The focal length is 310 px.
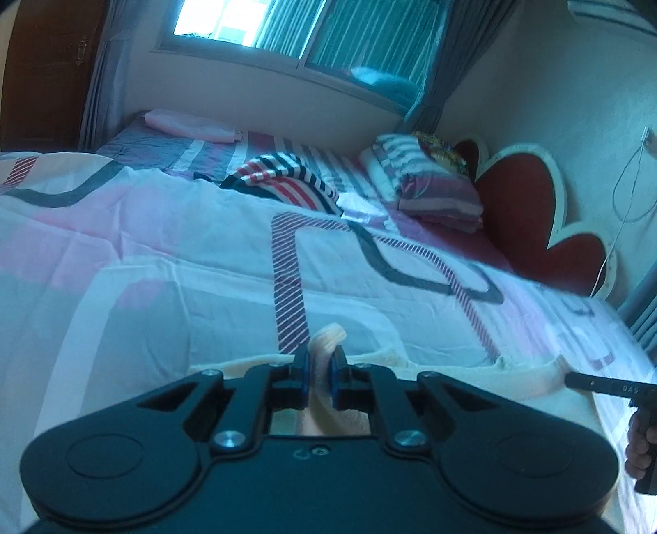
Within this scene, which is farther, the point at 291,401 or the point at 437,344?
the point at 437,344

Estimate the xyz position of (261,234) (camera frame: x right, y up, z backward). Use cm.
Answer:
(-6.1, 4.6, -30.7)

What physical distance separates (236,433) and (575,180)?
1722 millimetres

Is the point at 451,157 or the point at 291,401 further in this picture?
the point at 451,157

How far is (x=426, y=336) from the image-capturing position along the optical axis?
28.0cm

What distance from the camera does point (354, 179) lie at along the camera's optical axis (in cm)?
147.6

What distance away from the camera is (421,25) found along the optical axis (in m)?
1.623

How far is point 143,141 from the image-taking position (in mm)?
1052

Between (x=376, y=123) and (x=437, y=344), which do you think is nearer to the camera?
(x=437, y=344)

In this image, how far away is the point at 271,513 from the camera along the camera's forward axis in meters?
0.040

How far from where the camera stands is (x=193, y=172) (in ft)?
3.167

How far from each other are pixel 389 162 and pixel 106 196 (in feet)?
4.829

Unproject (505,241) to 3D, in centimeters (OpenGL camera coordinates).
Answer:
(97.2, 19.9, -139.8)

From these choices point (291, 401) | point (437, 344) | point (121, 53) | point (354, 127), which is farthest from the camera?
point (354, 127)

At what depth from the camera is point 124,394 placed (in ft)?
0.437

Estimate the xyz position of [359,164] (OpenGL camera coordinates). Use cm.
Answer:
(23.7, 69.9, -176.0)

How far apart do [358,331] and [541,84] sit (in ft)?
6.688

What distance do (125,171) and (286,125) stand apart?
1557 mm

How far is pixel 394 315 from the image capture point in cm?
28.7

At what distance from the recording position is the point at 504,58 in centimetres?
142.8

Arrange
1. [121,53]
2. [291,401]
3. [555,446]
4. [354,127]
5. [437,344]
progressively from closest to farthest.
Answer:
[555,446]
[291,401]
[437,344]
[121,53]
[354,127]

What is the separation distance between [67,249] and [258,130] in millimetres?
1679

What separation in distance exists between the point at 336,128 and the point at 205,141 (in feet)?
2.732
